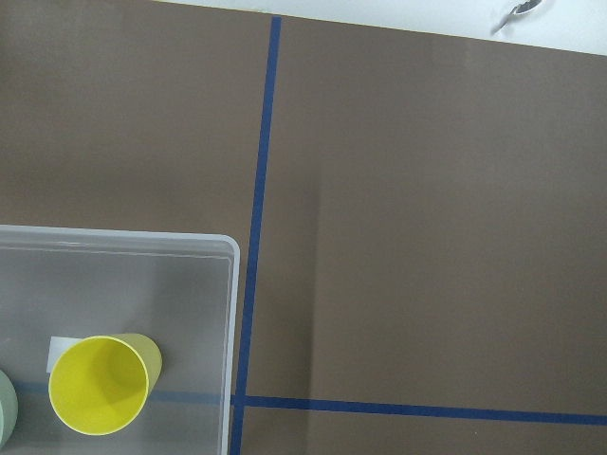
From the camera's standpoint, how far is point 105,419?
0.362 metres

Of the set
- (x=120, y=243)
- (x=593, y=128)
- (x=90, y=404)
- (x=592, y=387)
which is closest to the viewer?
(x=90, y=404)

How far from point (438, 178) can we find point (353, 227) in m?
0.108

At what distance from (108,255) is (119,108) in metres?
0.152

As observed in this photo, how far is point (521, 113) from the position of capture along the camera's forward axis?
490 mm

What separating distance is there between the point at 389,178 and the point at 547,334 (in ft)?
0.771

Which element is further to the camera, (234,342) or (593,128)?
(593,128)

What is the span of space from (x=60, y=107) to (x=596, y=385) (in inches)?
24.82

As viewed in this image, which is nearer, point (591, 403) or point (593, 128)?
point (591, 403)

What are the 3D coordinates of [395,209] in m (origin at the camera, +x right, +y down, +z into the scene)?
(0.096, -0.021, 0.468)

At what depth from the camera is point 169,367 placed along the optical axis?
434 mm

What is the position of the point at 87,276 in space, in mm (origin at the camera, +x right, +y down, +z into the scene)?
(-214, 46, 436)

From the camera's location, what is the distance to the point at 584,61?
1.649 ft

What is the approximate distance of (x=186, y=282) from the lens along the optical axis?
1.453 ft

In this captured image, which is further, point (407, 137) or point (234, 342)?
point (407, 137)

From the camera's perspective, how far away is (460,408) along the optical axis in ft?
1.482

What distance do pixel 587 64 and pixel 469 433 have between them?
0.430 metres

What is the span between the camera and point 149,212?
1.469ft

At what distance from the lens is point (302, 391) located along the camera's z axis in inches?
17.37

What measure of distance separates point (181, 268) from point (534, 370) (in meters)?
0.381

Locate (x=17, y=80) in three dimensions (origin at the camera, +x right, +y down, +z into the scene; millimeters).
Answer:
(-294, -154, 451)

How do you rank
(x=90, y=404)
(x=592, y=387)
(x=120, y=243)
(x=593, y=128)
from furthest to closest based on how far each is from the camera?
(x=593, y=128), (x=592, y=387), (x=120, y=243), (x=90, y=404)

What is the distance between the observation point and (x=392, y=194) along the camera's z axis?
0.469 metres
